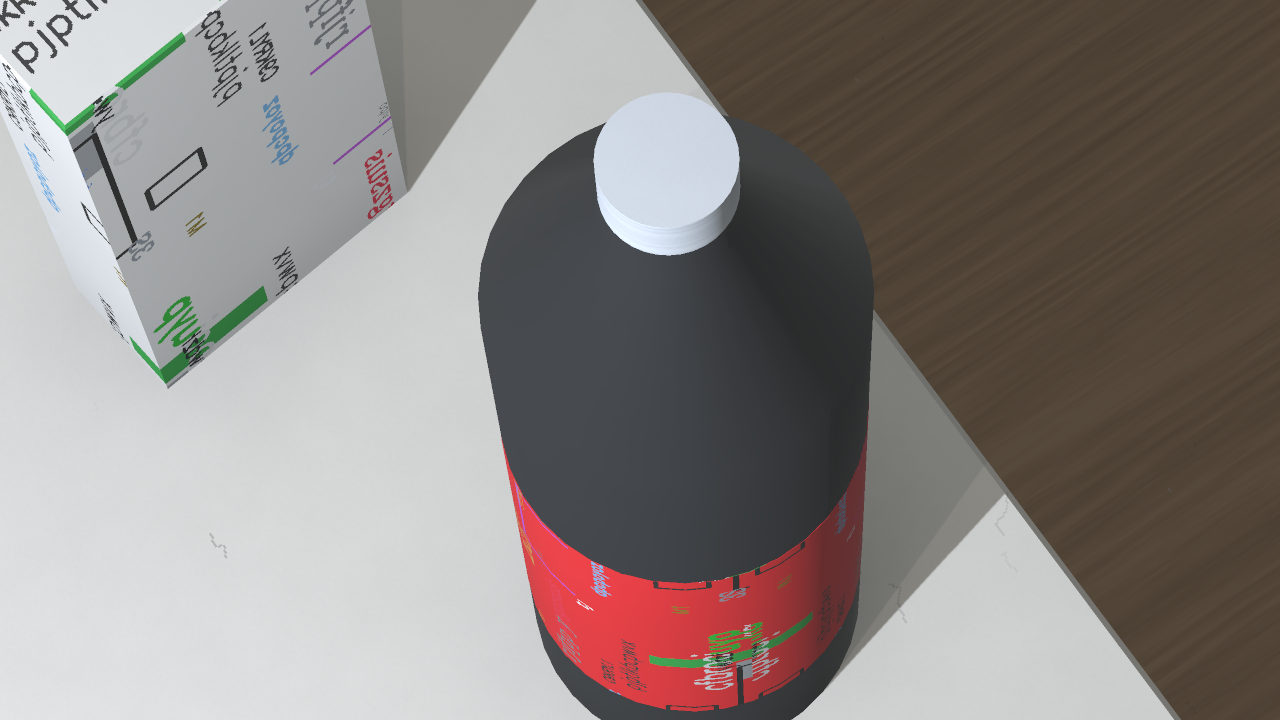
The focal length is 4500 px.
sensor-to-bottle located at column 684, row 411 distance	0.969 meters
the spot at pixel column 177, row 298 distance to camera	1.195 meters
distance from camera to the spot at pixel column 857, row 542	1.132 meters
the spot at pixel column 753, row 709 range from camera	1.174 meters
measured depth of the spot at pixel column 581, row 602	1.102 meters
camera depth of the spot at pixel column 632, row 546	1.034 meters
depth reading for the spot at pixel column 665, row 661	1.122 meters
